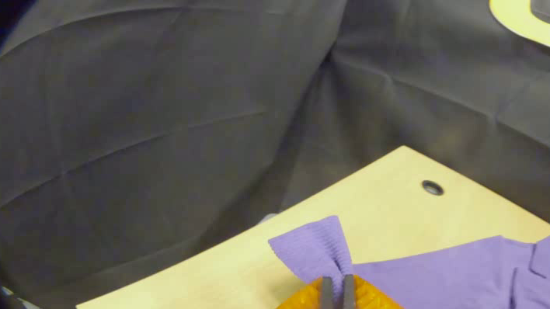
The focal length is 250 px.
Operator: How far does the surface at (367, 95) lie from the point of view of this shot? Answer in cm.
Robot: Roughly 78.2cm from the viewpoint.
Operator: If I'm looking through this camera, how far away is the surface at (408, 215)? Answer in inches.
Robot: Roughly 14.1in.
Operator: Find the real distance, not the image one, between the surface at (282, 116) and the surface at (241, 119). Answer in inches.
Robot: roughly 6.8in
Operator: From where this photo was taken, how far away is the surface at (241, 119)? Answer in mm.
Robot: I'd estimate 822mm.
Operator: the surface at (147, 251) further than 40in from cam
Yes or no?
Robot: no
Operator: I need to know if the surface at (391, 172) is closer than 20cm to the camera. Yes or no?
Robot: no
